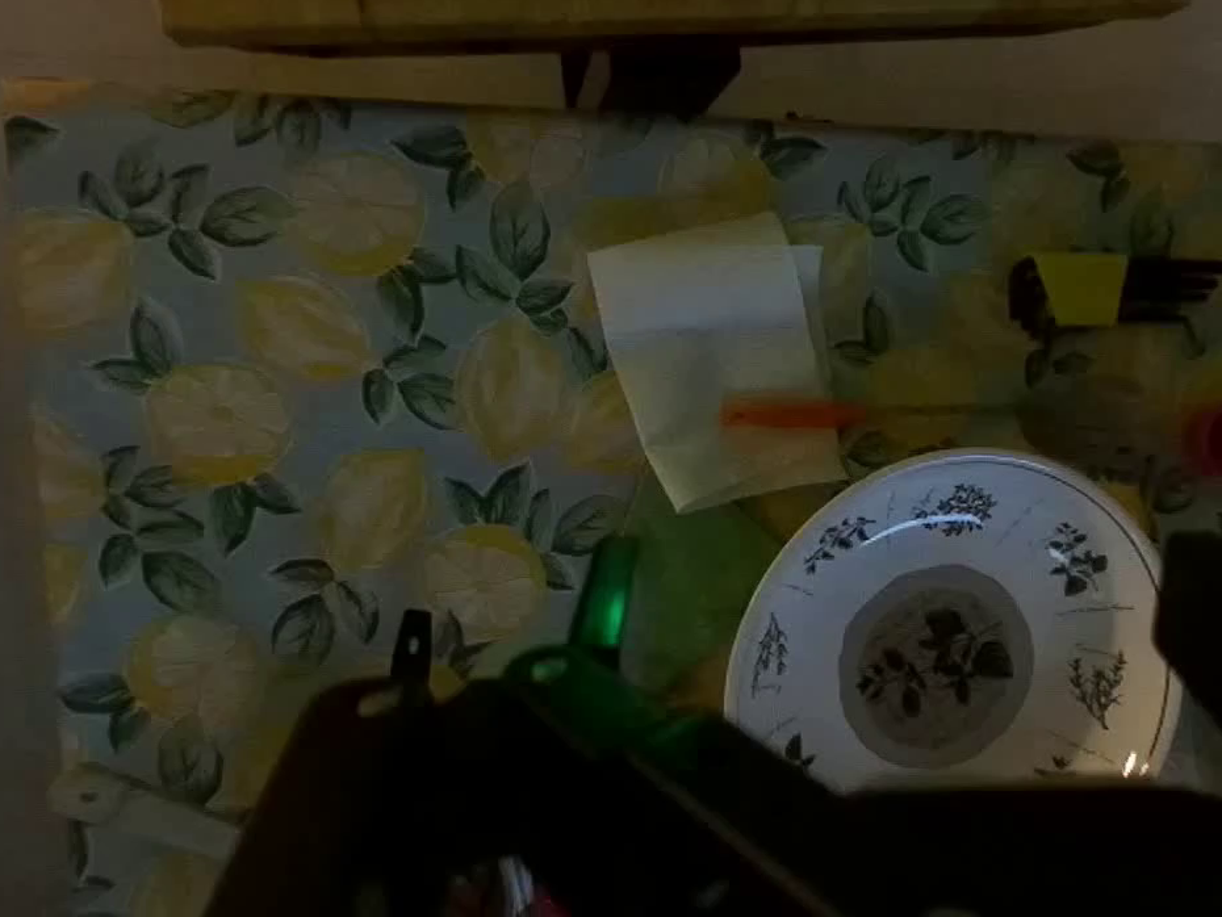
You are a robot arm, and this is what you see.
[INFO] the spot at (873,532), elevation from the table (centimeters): 1.7
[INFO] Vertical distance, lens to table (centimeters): 62.4
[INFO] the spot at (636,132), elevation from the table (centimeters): 0.0
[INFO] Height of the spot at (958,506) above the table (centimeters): 2.5
